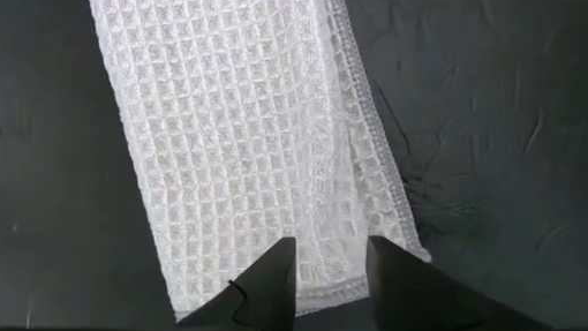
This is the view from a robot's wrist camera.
Fingertips to the cloth near (261, 151), what's the distance?
A. 0.066 metres
B. 0.031 metres
Answer: A
